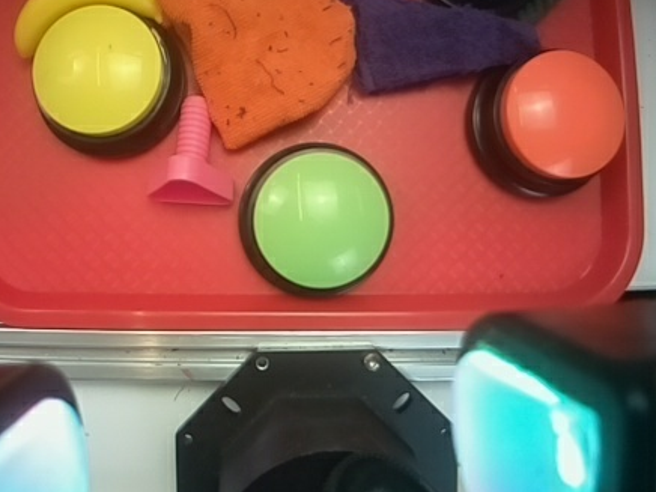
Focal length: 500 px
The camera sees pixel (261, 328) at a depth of 28.1 cm.
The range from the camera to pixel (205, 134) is 26.1 cm.
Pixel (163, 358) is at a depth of 28.0 cm.
